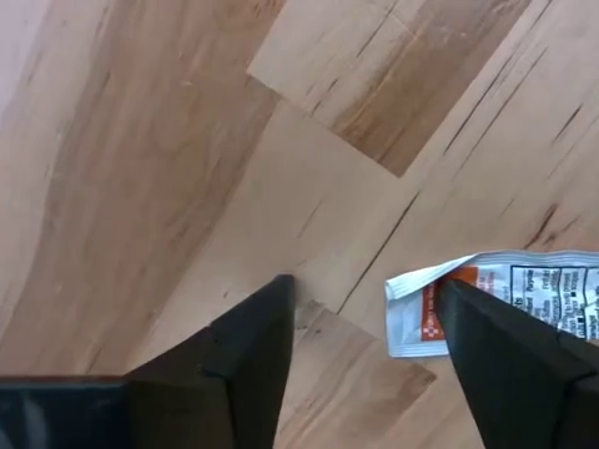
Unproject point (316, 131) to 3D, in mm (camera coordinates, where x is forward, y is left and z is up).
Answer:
(79, -3, 18)

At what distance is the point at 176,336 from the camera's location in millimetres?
93

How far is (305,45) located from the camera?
0.244 ft

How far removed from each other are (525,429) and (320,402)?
5.1 centimetres

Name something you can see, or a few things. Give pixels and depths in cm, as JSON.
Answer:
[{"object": "orange-and-white packet", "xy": [529, 299], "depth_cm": 8.7}]

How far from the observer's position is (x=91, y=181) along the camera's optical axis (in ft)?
0.282

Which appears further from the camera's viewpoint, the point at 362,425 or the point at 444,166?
the point at 362,425

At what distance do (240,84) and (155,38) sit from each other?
0.056 feet

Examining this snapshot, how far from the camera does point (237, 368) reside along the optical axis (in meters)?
0.062

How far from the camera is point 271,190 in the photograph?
84mm

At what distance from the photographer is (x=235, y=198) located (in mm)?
85

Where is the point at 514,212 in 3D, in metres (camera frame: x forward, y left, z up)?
(0.081, -0.045, 0.003)

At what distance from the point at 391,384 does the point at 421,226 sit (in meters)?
0.042

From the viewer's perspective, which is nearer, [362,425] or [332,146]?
[332,146]

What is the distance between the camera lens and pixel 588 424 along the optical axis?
5.0cm

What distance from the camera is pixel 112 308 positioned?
91 mm

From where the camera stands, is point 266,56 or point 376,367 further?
point 376,367
